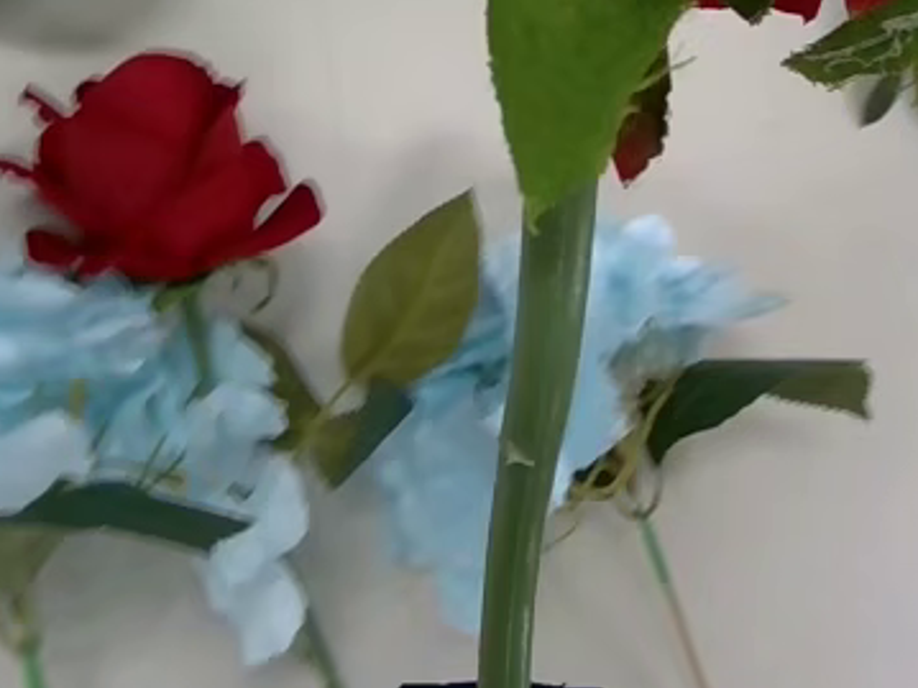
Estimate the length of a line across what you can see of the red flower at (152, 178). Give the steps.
Real span ≈ 6.3 cm
Edges: (114, 70), (189, 279)
Apparent span = √((189 - 114)² + (279 - 70)²) = 222 px
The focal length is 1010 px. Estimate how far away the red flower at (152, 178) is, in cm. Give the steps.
Distance from the camera = focal length × real span / apparent span = 1010 × 6.3 / 222 = 28.7 cm
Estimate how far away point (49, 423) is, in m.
0.249
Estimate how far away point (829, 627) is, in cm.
48.5
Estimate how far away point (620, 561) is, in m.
0.429
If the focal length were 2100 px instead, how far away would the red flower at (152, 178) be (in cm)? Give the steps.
Distance from the camera = focal length × real span / apparent span = 2100 × 6.3 / 222 = 59.6 cm
